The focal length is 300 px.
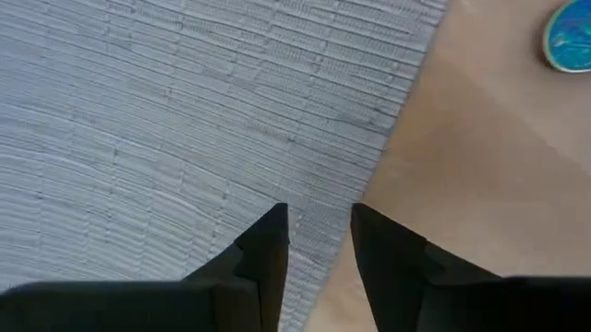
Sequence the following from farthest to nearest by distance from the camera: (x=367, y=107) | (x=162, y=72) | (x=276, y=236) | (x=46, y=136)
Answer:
(x=46, y=136) > (x=162, y=72) > (x=367, y=107) > (x=276, y=236)

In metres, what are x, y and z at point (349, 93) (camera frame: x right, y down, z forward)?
(0.019, -0.025, 0.103)

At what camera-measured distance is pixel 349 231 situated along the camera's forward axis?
0.114 metres

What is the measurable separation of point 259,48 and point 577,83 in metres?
0.098

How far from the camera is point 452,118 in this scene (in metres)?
0.095

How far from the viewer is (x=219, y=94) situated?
117 millimetres

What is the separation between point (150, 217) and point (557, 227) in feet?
0.522

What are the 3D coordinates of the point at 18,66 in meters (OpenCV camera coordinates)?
(-0.134, -0.049, 0.144)

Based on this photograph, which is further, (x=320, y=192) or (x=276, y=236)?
(x=320, y=192)

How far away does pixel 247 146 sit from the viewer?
0.387 ft

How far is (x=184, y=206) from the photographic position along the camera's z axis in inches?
5.26

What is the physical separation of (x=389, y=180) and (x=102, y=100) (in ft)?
0.419

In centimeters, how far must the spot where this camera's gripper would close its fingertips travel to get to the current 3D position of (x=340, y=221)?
0.9

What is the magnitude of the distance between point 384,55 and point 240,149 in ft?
0.205

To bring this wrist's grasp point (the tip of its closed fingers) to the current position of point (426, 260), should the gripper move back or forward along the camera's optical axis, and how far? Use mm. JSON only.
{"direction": "back", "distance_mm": 45}

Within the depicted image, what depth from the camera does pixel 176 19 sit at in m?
0.116

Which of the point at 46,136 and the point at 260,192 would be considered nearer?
the point at 260,192

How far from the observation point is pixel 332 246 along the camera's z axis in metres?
0.118

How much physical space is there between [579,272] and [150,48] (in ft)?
0.567

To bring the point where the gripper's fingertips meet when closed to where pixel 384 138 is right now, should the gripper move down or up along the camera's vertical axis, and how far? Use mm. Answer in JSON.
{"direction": "up", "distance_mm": 28}

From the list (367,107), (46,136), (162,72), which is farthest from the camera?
(46,136)

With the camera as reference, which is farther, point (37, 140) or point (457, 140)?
point (37, 140)

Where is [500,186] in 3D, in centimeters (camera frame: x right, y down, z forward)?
(6.7, 0.6, 9.6)

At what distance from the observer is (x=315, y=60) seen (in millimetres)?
104

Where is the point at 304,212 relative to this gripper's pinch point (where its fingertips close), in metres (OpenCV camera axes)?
(-0.006, -0.001, 0.009)

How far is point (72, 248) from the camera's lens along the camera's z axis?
16.5 cm

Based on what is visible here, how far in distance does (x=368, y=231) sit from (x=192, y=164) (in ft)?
0.259
